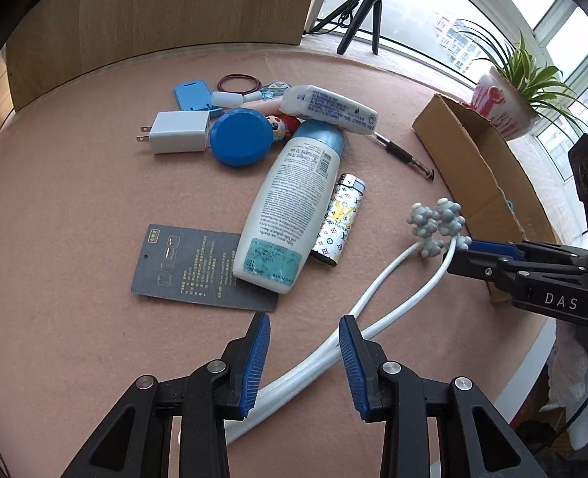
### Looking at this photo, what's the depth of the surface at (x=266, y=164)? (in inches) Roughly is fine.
8 inches

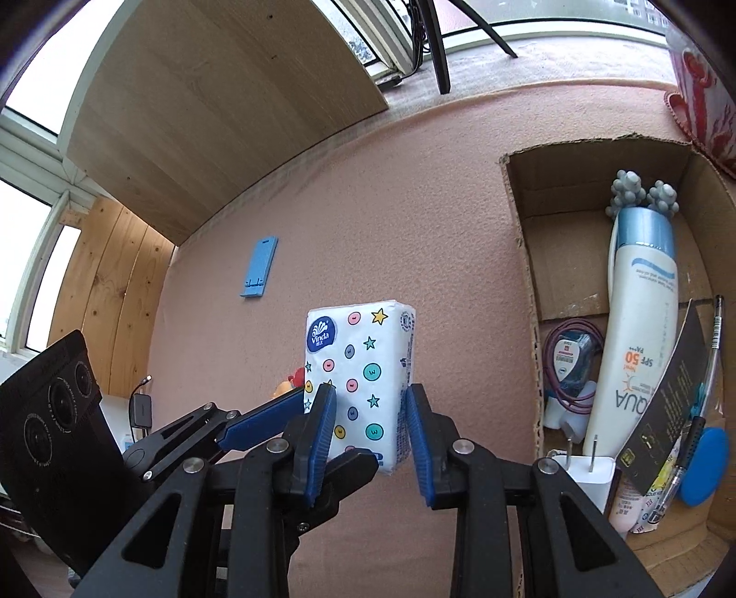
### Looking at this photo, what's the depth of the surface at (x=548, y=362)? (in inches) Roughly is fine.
5 inches

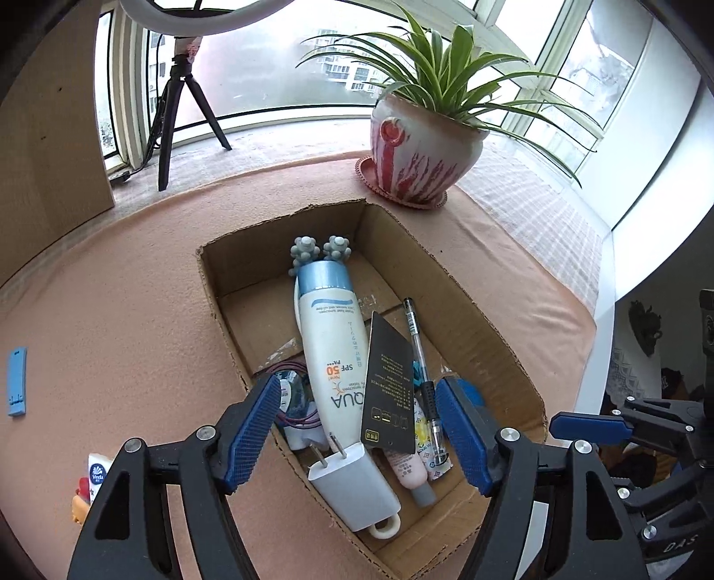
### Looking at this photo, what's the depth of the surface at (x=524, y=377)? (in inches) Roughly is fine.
7 inches

